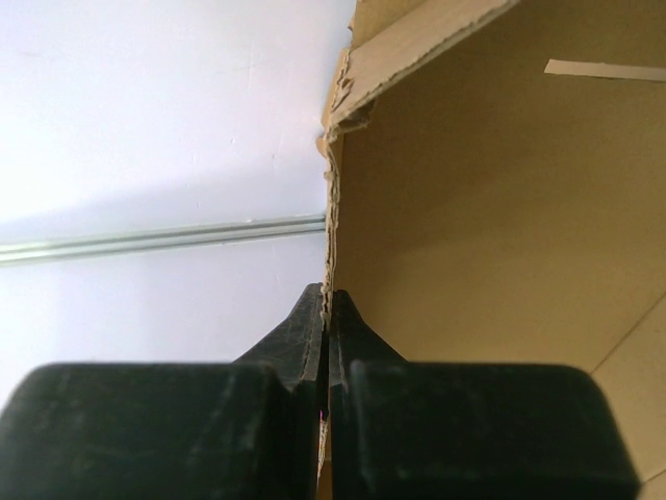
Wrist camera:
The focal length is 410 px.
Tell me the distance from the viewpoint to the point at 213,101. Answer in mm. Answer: The depth is 518 millimeters.
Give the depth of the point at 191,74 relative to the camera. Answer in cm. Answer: The depth is 47.4 centimeters.
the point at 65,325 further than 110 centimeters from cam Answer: Nope
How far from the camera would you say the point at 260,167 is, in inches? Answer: Close to 26.2 inches.
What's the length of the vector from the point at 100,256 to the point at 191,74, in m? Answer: Roughly 0.429 meters.
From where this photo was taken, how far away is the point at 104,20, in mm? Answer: Depth: 394 millimeters.
